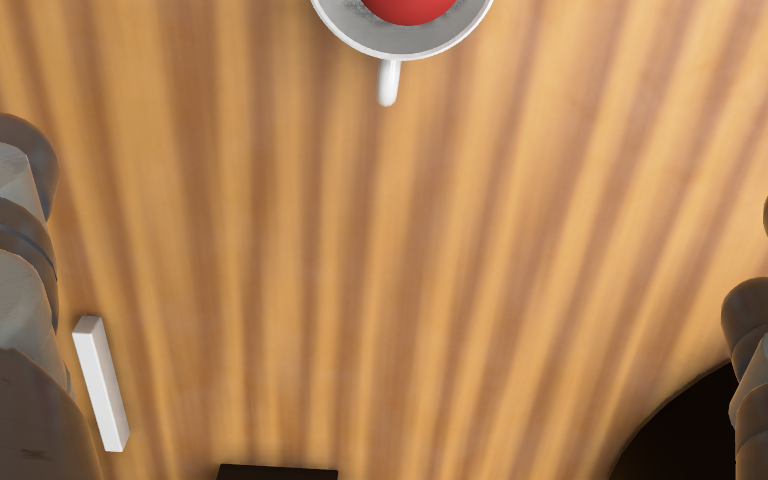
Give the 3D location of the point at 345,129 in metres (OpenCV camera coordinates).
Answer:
(-0.025, -0.071, 0.446)

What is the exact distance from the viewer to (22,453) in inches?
3.12

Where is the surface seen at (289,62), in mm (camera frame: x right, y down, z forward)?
(-57, -107, 421)

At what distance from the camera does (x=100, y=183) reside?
18.70 inches

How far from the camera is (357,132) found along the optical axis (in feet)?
1.465

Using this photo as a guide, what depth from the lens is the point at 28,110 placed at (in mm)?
445

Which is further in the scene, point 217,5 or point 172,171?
point 172,171

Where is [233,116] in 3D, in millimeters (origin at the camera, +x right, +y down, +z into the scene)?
(-96, -79, 443)

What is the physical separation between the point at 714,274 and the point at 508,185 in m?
0.171

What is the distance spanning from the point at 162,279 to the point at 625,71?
1.158 feet

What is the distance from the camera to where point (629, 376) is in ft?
1.850

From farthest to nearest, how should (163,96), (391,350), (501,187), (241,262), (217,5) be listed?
1. (391,350)
2. (241,262)
3. (501,187)
4. (163,96)
5. (217,5)

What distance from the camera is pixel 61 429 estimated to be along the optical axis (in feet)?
0.285

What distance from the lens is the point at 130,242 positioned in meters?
0.503

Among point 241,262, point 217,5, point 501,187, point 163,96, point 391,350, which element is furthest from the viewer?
point 391,350

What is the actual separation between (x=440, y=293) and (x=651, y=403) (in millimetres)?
214

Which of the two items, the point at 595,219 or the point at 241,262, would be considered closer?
the point at 595,219

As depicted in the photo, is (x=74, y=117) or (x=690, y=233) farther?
(x=690, y=233)

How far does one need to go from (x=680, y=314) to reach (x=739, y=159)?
0.132 m

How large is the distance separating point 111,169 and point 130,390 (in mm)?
218

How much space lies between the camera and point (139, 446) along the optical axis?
2.086 feet

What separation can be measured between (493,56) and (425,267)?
0.163 m

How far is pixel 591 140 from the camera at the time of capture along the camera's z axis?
1.458 feet
